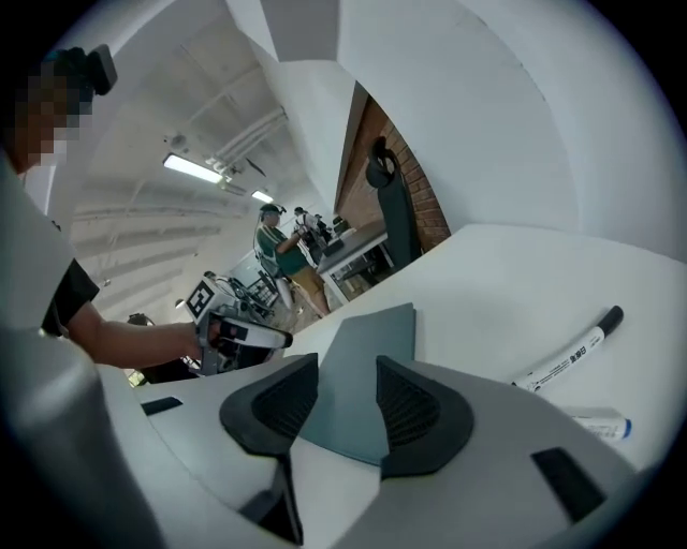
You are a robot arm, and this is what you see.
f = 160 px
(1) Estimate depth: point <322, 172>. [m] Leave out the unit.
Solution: 2.126
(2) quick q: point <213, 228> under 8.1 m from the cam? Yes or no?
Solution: Yes
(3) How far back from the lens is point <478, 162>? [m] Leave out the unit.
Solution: 0.241
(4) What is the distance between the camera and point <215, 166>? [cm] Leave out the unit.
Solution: 168.1
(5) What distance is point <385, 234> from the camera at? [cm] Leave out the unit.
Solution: 112.2
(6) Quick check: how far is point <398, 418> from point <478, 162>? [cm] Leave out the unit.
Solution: 44.5
